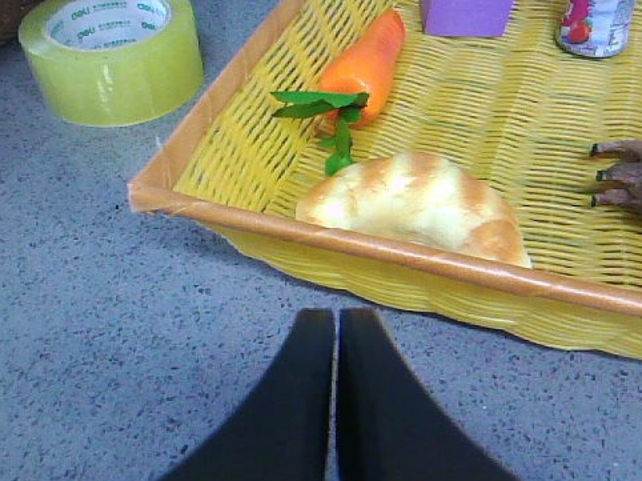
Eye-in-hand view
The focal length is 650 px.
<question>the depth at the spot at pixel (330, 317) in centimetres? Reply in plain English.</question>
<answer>Approximately 11.1 cm.</answer>
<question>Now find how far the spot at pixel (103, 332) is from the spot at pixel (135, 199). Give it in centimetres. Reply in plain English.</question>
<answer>Just about 8.4 cm.</answer>
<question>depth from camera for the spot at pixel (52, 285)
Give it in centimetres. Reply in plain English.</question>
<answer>Depth: 33.4 cm.</answer>
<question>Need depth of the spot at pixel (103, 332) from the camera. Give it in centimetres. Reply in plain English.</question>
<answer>Roughly 31.5 cm.</answer>
